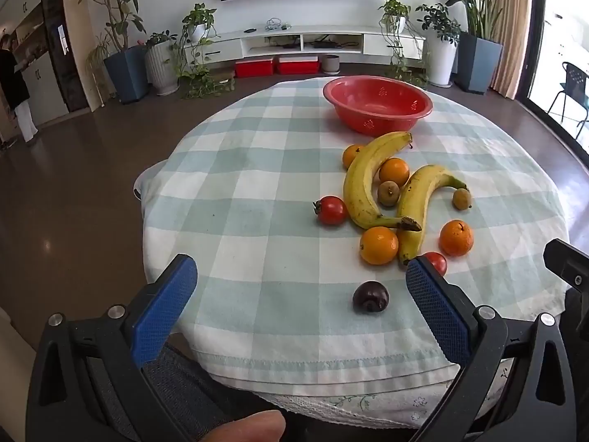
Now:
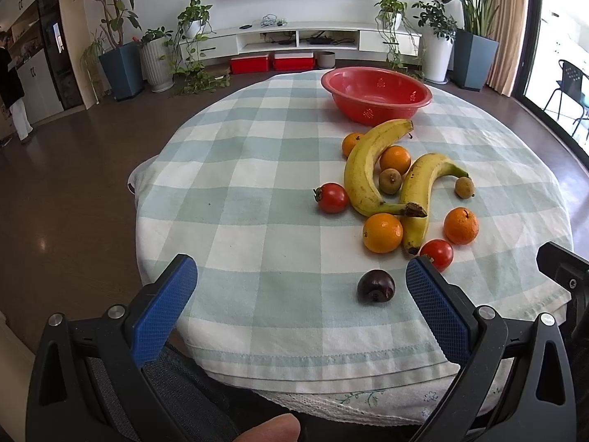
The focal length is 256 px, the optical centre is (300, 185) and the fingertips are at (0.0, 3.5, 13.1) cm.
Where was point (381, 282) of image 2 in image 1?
[375, 293]
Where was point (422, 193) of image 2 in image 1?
[418, 206]
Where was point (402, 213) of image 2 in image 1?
[398, 227]
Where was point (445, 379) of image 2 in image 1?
[434, 385]
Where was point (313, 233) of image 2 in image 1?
[312, 245]
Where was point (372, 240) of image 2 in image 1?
[368, 252]
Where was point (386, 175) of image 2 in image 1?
[384, 188]
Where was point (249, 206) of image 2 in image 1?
[251, 218]
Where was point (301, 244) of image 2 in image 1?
[300, 255]
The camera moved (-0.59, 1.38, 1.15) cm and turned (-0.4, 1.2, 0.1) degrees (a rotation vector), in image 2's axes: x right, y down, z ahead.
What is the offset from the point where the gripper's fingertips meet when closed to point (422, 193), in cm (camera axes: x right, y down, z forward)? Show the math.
Same point in image 1: (418, 206)
Lens distortion: too large to triangulate
Depth ≈ 27.1 cm
Right of the camera ≈ 14.1 cm
Down from the camera ≈ 1.0 cm
Offset = (right, down, depth) - fingertips = (14.1, 1.0, 27.1) - (0.0, 3.5, 13.1) = (14.1, -2.5, 14.0) cm
Would closing now pinch that exact spot? no
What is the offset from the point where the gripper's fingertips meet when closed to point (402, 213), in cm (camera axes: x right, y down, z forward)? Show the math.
Same point in image 1: (398, 227)
Lens distortion: small
Corrected for the turn = (398, 227) rotated by (0.4, -1.2, -0.1) degrees = (392, 225)
Parallax in y = 225 - 213 = 12 px
Pixels from centre = 225 - 185 = 40 px
Depth = (focal length × move down - pixels from centre × move ahead) / parallax = (256 × 1.38 - 40 × 1.15) / 12 = (353.28 - 46) / 12 = 307.28 / 12 = 25.6 cm
Right of the camera ≈ 10.9 cm
Down from the camera ≈ 3.1 cm
Offset = (right, down, depth) - fingertips = (10.9, 3.1, 25.6) - (0.0, 3.5, 13.1) = (10.9, -0.4, 12.5) cm
Would closing now pinch that exact spot? no
